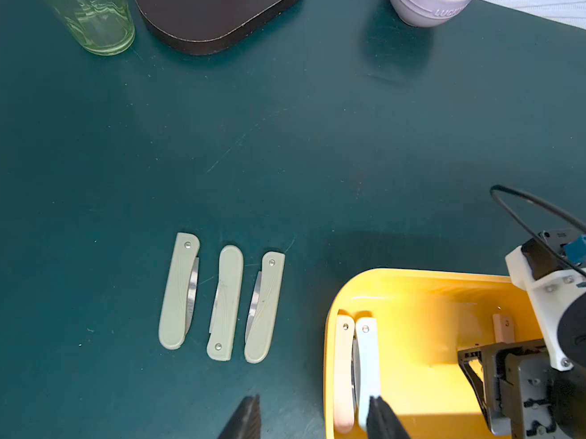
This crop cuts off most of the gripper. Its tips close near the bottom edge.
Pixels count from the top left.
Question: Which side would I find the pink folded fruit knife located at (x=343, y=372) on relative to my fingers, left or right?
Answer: Right.

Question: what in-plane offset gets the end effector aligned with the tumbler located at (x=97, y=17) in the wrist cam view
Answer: 20.8 centimeters to the left / 14.5 centimeters up.

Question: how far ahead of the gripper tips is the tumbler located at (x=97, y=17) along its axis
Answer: 28.3 centimeters.

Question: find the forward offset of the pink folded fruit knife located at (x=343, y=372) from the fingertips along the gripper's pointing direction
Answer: 13.7 centimeters.

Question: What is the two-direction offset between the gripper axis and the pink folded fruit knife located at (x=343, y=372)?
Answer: 2.5 centimeters to the right / 13.2 centimeters down.

